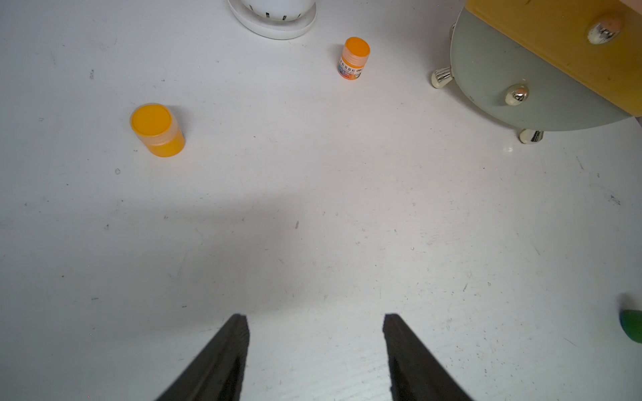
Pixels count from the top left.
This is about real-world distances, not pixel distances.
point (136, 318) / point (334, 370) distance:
16.1cm
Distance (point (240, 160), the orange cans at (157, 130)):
7.3cm
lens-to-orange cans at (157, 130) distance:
19.0cm
